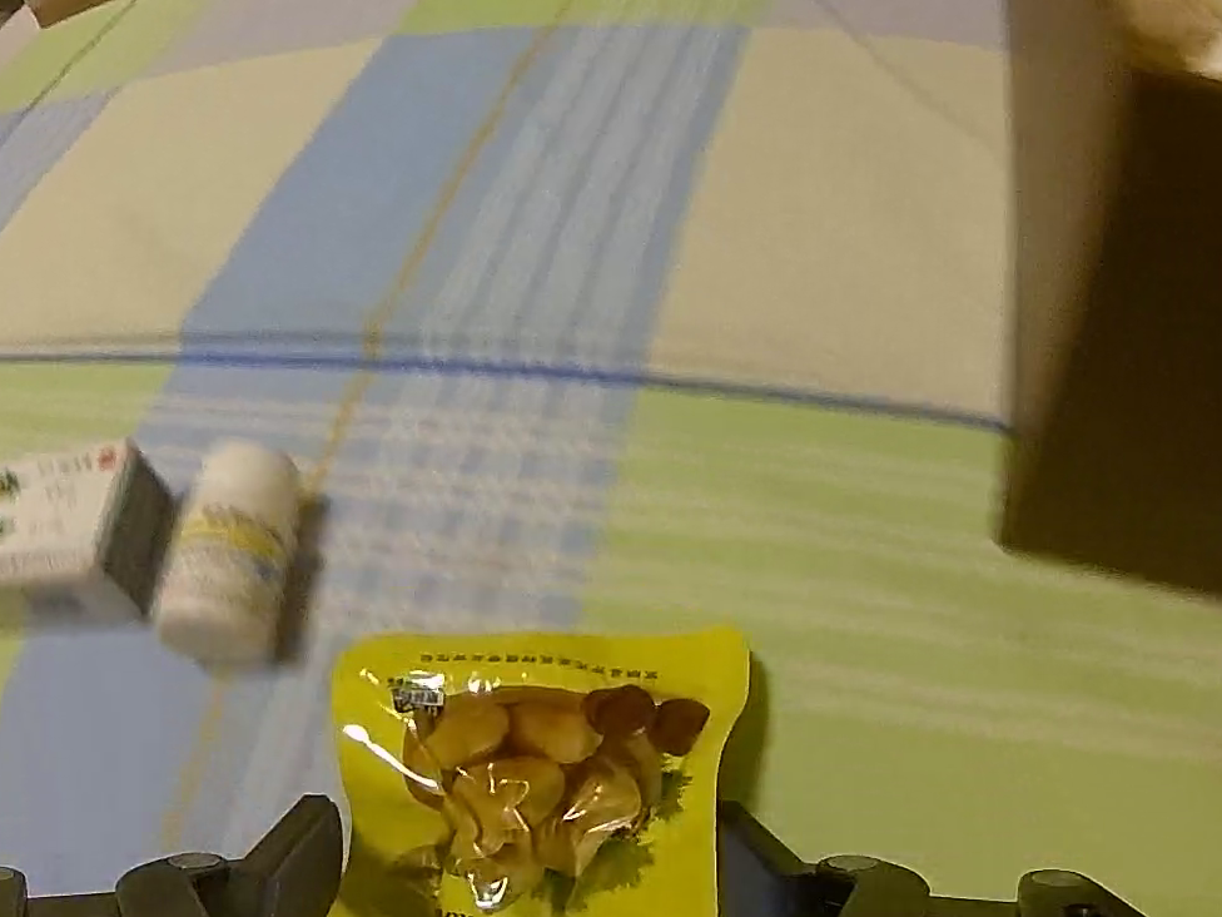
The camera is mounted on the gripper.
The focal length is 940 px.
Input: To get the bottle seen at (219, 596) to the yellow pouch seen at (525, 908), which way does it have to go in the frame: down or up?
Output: down
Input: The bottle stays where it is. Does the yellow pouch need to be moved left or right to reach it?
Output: left
